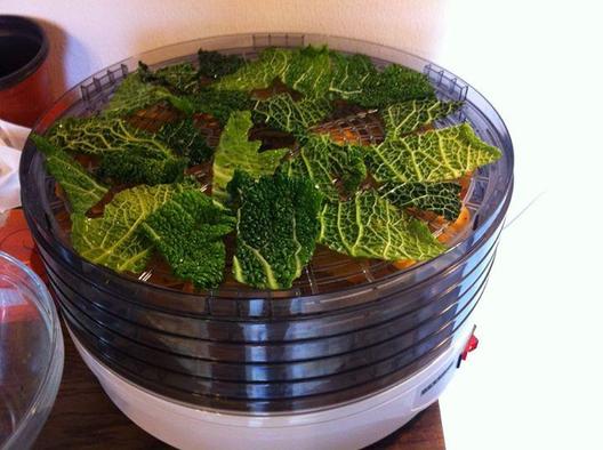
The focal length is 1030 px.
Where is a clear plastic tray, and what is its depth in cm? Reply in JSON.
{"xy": [298, 319], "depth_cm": 67.8}
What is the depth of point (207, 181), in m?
0.749
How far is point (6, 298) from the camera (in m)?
0.797
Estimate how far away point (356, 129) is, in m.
0.797
